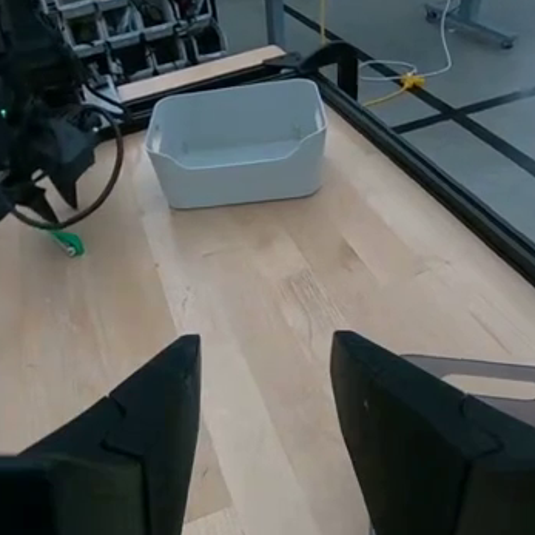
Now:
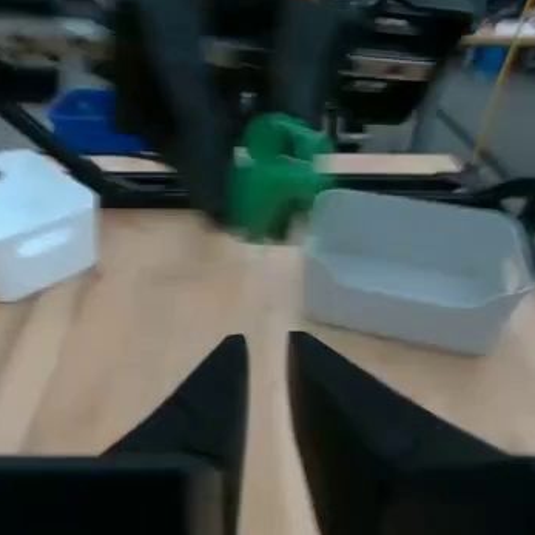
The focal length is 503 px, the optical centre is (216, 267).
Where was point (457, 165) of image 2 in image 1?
[283, 51]
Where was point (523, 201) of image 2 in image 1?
[336, 64]
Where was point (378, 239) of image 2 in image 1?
[218, 129]
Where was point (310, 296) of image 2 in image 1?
[167, 188]
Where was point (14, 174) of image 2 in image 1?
out of view
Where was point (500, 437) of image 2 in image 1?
[332, 245]
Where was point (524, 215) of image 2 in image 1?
[341, 76]
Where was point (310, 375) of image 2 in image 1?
on the gripper
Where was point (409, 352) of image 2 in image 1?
[259, 208]
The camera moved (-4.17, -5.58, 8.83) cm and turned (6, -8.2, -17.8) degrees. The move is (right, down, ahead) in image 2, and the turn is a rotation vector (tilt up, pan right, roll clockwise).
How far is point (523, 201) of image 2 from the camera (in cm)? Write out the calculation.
Match in image 1: (336, 64)
Lens distortion: small
Corrected for the turn = (336, 64) rotated by (-6, 8.2, 17.8) degrees = (460, 171)
Shift in x = 460 − 523 = -63 px
Pixels from centre = 460 − 216 = 244 px
Depth = (focal length × move right − pixels from centre × move ahead) ÷ shift = (503 × (-4.17) − 244 × 8.83) ÷ (-63) = (-2097.51 − 2154.52) ÷ (-63) = -4252.03 ÷ (-63) = 67.5 cm
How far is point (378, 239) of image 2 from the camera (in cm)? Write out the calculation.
Match in image 1: (218, 129)
Lens distortion: small
Corrected for the turn = (218, 129) rotated by (-6, 8.2, 17.8) degrees = (323, 200)
Shift in x = 323 − 378 = -55 px
Pixels from centre = 323 − 216 = 107 px
Depth = (focal length × move right − pixels from centre × move ahead) ÷ shift = (503 × (-4.17) − 107 × 8.83) ÷ (-55) = (-2097.51 − 944.81) ÷ (-55) = -3042.32 ÷ (-55) = 55.3 cm
